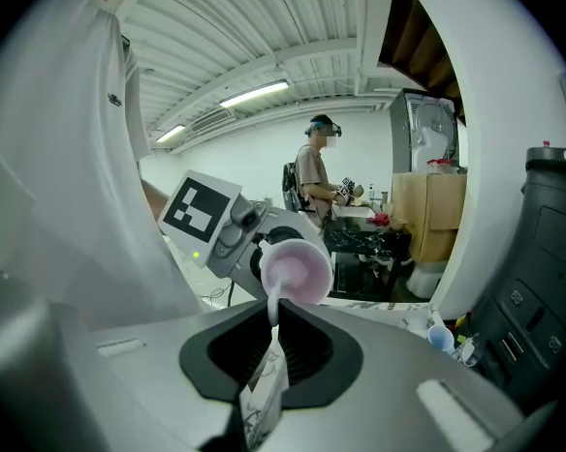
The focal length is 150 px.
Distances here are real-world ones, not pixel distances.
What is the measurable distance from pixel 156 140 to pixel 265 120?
297.5cm

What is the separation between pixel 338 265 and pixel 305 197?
2.243ft

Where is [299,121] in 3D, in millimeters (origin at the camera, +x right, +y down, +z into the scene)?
(361, -2169, 2674)

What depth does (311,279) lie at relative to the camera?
16.0 cm

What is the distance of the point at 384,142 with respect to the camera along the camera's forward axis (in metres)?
2.268

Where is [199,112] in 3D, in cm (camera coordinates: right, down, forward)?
(-178.5, -247.3, 244.7)

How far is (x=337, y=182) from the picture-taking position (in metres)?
2.818

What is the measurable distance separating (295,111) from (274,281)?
10.851 ft

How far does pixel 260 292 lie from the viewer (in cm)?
16.0

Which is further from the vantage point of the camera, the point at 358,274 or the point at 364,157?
the point at 364,157

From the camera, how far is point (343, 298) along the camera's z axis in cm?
90.1

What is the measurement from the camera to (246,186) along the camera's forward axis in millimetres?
3534

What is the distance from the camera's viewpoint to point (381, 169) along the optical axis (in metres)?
2.441

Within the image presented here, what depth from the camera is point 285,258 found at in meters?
0.163

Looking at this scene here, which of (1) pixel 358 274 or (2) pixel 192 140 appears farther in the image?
(2) pixel 192 140

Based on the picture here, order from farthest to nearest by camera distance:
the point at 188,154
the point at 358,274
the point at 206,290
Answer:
the point at 188,154
the point at 206,290
the point at 358,274

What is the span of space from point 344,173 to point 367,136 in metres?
0.857

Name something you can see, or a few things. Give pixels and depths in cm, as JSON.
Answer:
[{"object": "brush", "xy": [273, 311], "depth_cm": 9.7}, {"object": "person", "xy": [313, 177], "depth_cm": 108.5}]
